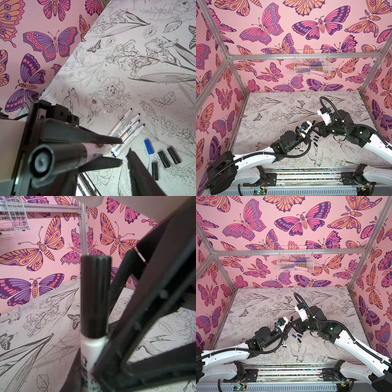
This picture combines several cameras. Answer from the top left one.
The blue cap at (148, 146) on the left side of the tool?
no
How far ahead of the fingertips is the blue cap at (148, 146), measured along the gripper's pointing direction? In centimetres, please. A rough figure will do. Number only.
14
